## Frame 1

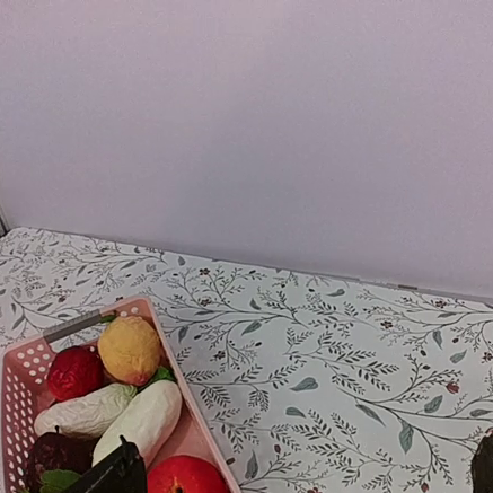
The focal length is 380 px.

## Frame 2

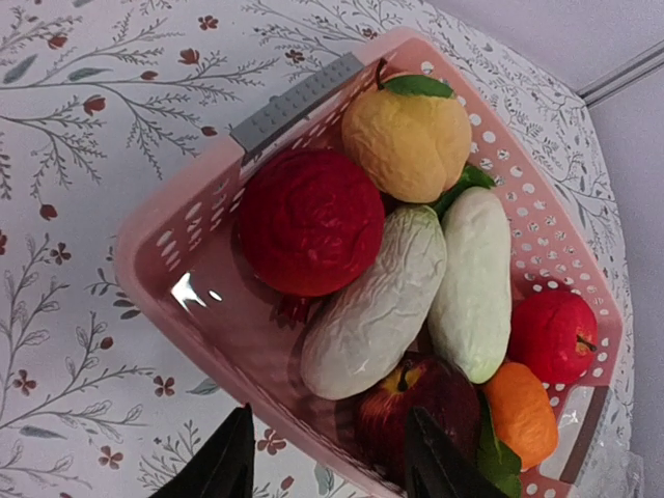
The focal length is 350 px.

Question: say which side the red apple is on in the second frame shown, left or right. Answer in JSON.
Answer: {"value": "right"}

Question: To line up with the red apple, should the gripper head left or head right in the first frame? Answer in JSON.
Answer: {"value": "left"}

